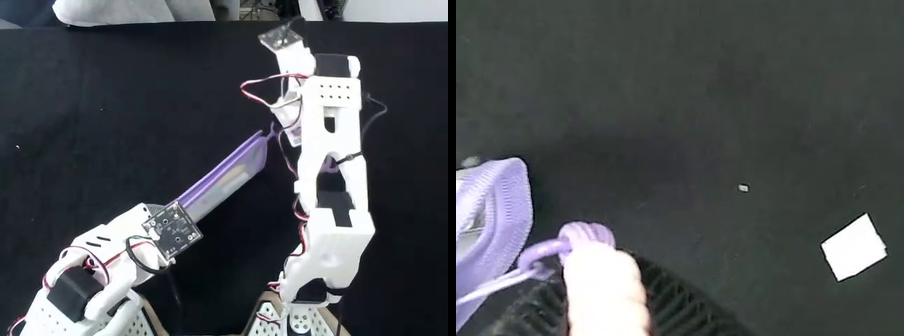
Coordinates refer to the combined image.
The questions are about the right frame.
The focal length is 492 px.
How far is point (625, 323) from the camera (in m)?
0.108
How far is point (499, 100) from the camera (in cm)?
20.0
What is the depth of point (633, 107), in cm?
20.3
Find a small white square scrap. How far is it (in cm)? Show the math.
Pixel: (854, 247)
Opposite edges: (826, 261), (879, 233)
Size in pixels = √((879 - 826)² + (261 - 233)²) = 60 px
Real size ≈ 2.6 cm
Distance from the camera = focal length × real size / size in pixels = 492 × 2.6 / 60 = 21.3 cm
